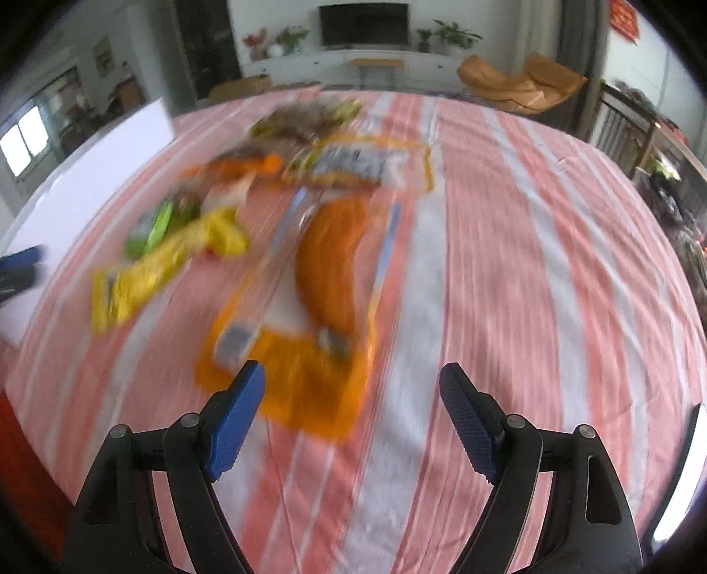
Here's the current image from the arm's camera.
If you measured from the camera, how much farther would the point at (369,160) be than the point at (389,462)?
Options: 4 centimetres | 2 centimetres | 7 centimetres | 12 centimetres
12 centimetres
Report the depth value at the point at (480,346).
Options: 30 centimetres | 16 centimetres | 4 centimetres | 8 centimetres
16 centimetres
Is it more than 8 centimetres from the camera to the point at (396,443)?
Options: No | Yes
Yes
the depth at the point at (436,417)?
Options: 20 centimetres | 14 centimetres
14 centimetres
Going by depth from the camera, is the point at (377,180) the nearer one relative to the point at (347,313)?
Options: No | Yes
No
